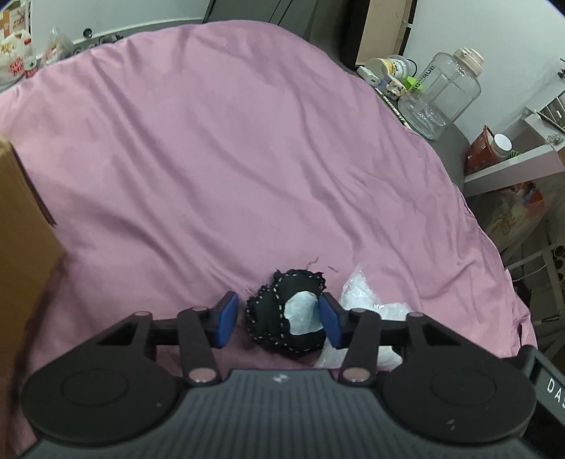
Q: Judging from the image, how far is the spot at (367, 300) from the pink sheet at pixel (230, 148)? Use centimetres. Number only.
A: 14.7
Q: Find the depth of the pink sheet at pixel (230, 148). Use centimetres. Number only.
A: 19.3
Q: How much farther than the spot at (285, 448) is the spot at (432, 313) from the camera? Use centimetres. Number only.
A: 16.5
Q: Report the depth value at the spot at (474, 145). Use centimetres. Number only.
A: 49.8
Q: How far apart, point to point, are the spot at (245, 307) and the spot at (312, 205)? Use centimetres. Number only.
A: 9.4
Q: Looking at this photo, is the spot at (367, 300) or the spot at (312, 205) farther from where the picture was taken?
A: spot at (312, 205)
